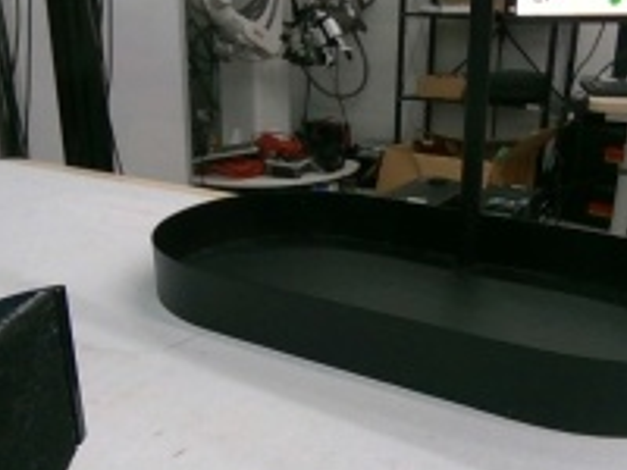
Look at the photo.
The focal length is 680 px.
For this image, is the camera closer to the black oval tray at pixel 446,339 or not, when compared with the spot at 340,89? yes
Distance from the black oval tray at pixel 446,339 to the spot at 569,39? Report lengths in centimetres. 303.1 cm
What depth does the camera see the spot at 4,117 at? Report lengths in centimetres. 149.4 cm
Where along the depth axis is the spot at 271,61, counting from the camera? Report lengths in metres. 3.259 m
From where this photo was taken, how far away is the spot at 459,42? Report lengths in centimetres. 329.6 cm
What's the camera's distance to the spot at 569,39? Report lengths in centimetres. 295.3 cm
